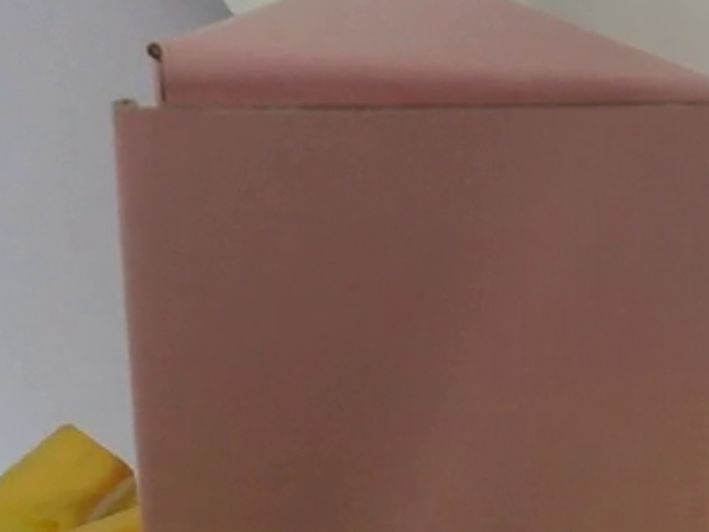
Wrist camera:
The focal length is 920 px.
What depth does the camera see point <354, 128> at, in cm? 5.7 cm.
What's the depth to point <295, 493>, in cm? 6.4 cm.
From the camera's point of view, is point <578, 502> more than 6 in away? No.
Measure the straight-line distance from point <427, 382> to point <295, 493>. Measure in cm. 1.2 cm.
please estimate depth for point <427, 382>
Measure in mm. 62 mm.
